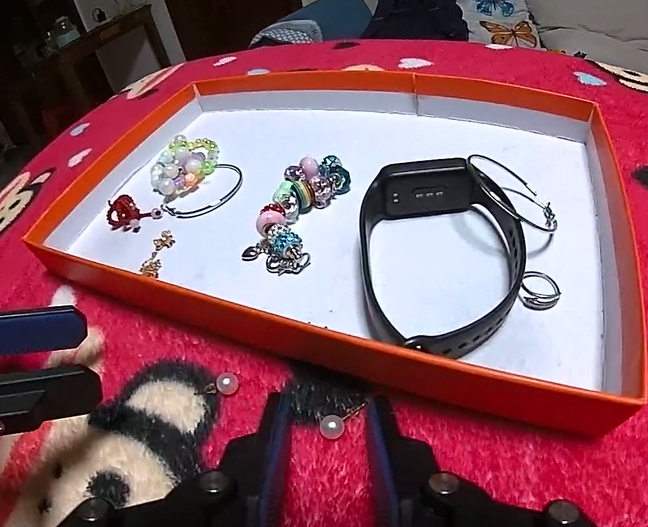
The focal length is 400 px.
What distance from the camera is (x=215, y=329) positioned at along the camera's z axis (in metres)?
0.15

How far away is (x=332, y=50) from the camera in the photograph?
0.40 m

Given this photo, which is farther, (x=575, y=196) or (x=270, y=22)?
(x=270, y=22)

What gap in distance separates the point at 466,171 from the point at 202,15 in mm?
2585

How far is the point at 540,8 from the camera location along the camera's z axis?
1177mm

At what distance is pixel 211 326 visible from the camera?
14.6 cm

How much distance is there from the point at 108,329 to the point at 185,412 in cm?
6.8

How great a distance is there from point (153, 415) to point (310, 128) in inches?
7.85

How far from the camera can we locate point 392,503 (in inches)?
2.83

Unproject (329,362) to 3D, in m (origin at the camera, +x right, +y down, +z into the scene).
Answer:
(0.002, 0.032, 0.127)

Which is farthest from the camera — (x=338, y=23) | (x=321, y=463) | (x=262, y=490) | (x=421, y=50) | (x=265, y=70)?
(x=338, y=23)

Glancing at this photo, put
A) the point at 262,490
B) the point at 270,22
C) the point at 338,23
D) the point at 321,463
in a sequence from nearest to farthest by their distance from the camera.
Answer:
the point at 262,490, the point at 321,463, the point at 338,23, the point at 270,22

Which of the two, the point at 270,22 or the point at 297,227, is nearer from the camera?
the point at 297,227

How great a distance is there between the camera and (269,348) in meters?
0.14

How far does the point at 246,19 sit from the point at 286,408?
2.43 m

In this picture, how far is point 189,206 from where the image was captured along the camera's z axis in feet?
0.73

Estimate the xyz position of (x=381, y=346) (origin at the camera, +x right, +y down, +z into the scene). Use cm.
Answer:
(1.5, 2.2, 10.5)

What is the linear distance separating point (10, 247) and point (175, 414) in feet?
0.85

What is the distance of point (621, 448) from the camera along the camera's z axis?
9.4 centimetres

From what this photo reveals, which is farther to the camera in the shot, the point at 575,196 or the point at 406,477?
the point at 575,196

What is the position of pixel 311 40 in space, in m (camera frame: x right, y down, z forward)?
(-0.039, -0.732, 1.163)

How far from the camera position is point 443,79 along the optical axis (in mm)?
223

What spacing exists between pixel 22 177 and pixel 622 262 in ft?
1.83
